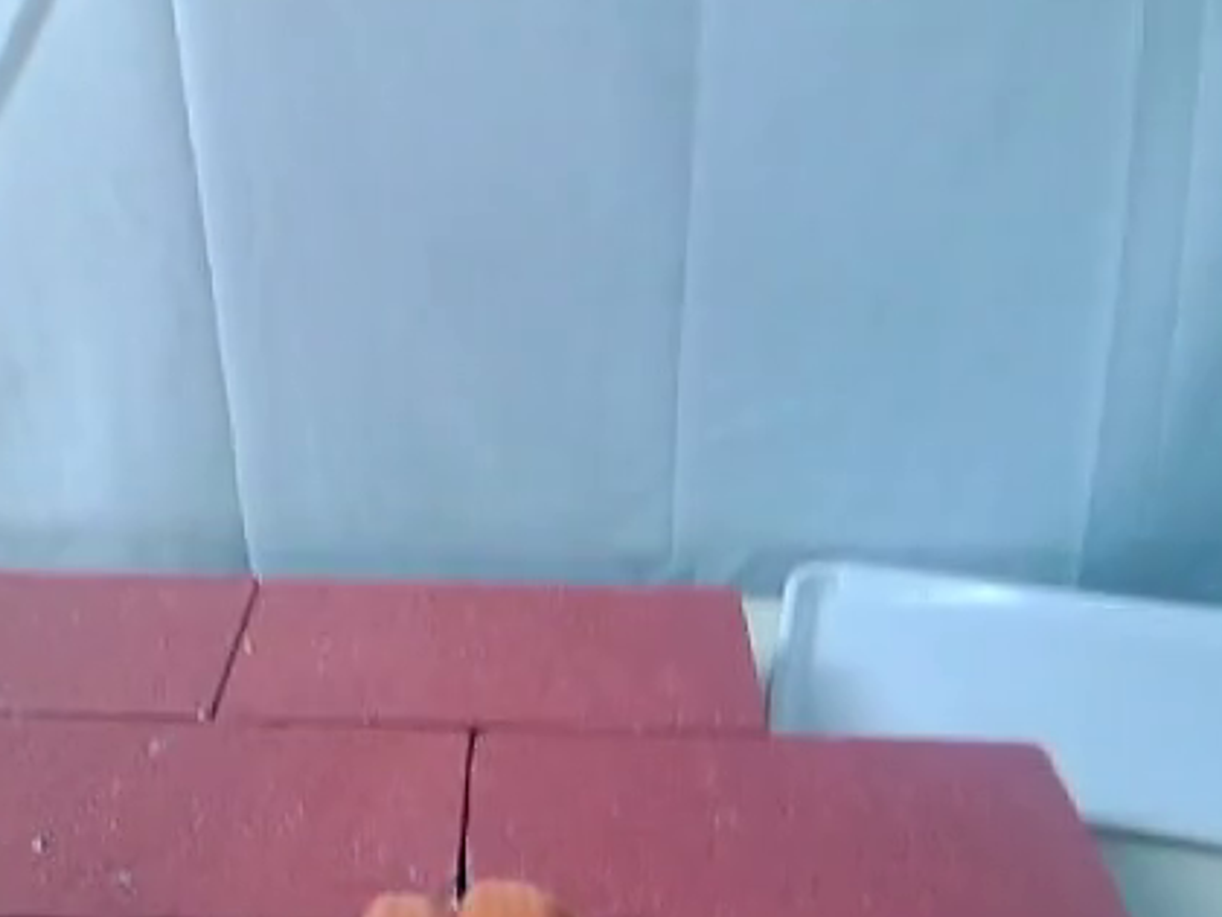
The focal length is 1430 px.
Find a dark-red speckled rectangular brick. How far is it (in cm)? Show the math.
Pixel: (949, 883)
Edges: (503, 878), (1120, 900)
Apparent size = √((1120 - 503)² + (900 - 878)²) = 617 px
Actual size ≈ 22.0 cm
Depth = focal length × actual size / apparent size = 1430 × 22.0 / 617 = 51.0 cm
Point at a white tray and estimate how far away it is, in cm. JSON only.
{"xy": [1194, 723], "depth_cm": 69.5}
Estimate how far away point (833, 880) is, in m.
0.525
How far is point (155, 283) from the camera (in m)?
0.782
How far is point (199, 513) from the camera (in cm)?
85.2
